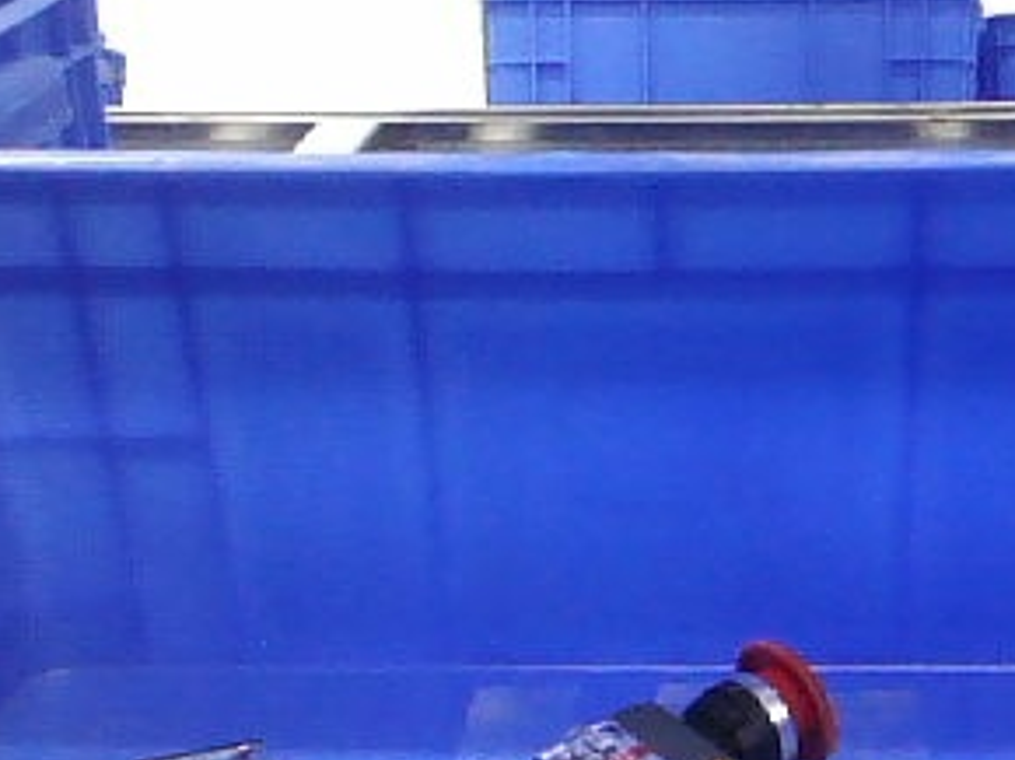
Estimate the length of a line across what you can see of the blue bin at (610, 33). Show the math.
True size ≈ 42.9 cm
Edge pixels: (485, 34), (978, 30)
Apparent size = √((978 - 485)² + (34 - 30)²) = 493 px
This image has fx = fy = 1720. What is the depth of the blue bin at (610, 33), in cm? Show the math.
Depth = focal length × true size / apparent size = 1720 × 42.9 / 493 = 149.7 cm
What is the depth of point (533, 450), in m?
0.499
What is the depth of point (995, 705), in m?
0.514
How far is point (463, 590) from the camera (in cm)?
52.1
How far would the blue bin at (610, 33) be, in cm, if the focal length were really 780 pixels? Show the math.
Depth = focal length × true size / apparent size = 780 × 42.9 / 493 = 67.9 cm
